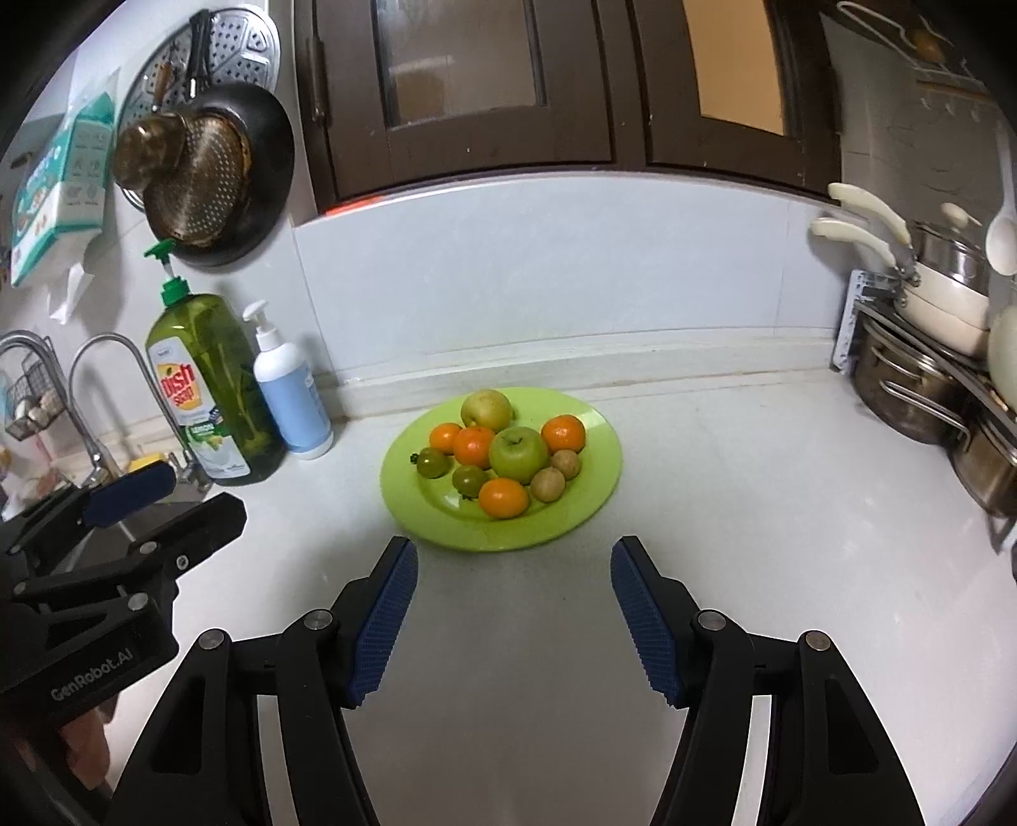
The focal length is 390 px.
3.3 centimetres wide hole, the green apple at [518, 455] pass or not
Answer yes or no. no
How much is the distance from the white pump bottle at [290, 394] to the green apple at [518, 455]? 24.4 centimetres
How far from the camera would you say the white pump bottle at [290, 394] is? 35.4 centimetres
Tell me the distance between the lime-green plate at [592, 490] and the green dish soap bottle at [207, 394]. 38.1 centimetres
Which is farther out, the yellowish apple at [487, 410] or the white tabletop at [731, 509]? the yellowish apple
